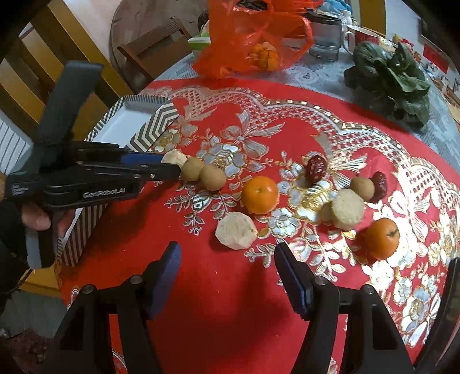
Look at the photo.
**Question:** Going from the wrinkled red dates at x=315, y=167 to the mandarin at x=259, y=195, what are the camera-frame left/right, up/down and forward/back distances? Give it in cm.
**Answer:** left: 5.4 cm, down: 2.5 cm, back: 0.5 cm

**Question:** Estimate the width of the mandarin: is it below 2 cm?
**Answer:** no

